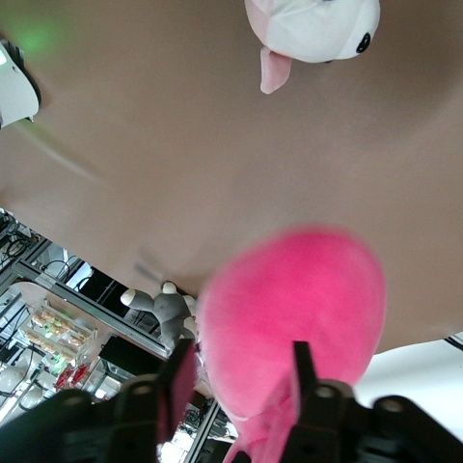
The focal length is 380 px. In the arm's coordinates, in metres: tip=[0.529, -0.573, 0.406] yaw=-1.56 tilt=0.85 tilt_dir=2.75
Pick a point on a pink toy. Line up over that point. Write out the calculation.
Pink toy: at (311, 285)
Where the gripper would land: (402, 37)
Offset right in the picture ~ 0.014 m (measured parallel to the ground, though from here the point appears left of the landing spot)
Offset up in the picture ~ 0.017 m (measured parallel to the ground, though from here the point appears below the landing spot)
Picture right, in the arm's axes = (cos(yaw), sin(yaw)) = (cos(-1.56), sin(-1.56)) = (0.011, -1.000)
Picture up, in the arm's axes = (-sin(yaw), cos(yaw)) = (1.000, 0.011)
Move = offset right * picture right + offset up * picture up = 0.014 * (0.011, -1.000) + 0.017 * (1.000, 0.011) = (0.017, -0.014) m
Target = tip + move = (0.529, -0.573) + (0.017, -0.014) = (0.546, -0.587) m
Length of the move = sqrt(0.017**2 + (-0.014)**2) = 0.022 m
Already lined up (within 0.02 m)? 0.022 >= 0.02, so no
